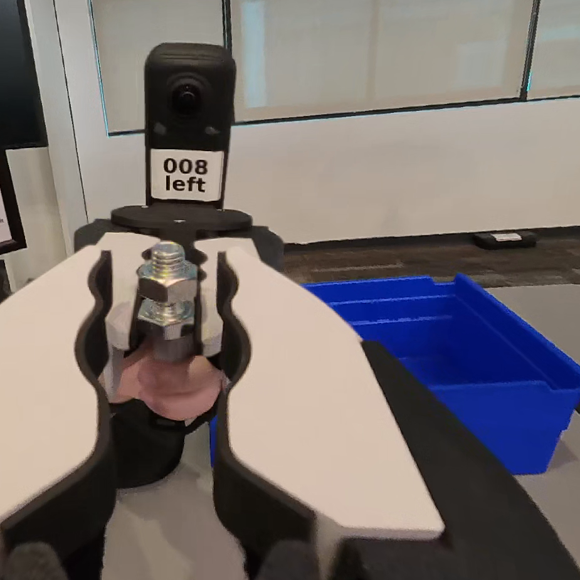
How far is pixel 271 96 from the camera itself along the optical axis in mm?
2830

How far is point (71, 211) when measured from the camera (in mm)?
2573

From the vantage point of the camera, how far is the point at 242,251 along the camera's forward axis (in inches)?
4.85

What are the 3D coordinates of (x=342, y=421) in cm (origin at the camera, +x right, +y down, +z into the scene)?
(0.6, 2.0, 8.3)

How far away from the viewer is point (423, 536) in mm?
69

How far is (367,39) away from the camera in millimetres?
2804

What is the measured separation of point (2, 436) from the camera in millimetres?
68

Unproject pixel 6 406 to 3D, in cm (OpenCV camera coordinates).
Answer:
(-4.5, 1.8, 7.2)

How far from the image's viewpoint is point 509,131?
3.05 meters

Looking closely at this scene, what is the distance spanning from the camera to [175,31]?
2614 millimetres

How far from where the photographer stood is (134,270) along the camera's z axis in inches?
6.80

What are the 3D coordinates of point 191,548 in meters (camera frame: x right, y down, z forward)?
(-0.082, 0.201, 0.393)
